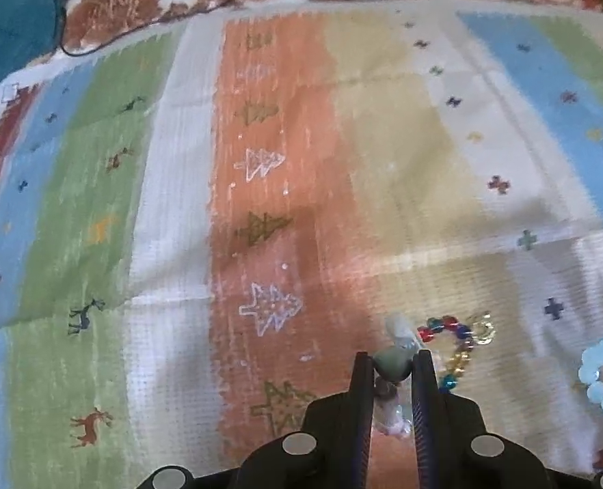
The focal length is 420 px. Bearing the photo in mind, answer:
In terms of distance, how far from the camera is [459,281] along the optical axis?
273mm

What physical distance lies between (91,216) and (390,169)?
264 mm

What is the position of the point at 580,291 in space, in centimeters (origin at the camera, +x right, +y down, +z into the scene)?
(19.9, 3.3, 25.3)

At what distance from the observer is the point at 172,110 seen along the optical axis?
0.407 meters

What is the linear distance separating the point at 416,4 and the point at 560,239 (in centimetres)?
42.3

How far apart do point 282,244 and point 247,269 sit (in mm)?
31

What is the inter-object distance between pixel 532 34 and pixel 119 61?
1.846 ft

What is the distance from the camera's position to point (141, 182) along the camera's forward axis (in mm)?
356

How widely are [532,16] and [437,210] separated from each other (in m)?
0.450

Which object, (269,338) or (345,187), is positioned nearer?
(269,338)

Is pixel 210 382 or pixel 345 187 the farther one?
pixel 345 187

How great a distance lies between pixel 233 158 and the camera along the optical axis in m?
0.360

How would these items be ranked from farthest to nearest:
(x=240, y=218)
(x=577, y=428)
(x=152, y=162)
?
1. (x=152, y=162)
2. (x=240, y=218)
3. (x=577, y=428)

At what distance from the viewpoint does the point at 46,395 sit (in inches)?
10.09

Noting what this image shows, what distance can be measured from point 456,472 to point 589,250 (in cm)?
28.3

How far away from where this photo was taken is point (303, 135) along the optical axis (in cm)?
36.8

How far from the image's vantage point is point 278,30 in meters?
0.483

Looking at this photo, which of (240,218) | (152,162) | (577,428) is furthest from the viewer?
(152,162)

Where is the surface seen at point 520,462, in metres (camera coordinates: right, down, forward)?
(0.038, 0.040, 0.061)

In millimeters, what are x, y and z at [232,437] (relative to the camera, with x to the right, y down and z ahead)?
(-45, 113, 232)

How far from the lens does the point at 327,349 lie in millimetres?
261

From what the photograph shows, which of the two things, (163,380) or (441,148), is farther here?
(441,148)

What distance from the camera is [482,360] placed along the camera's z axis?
0.791ft
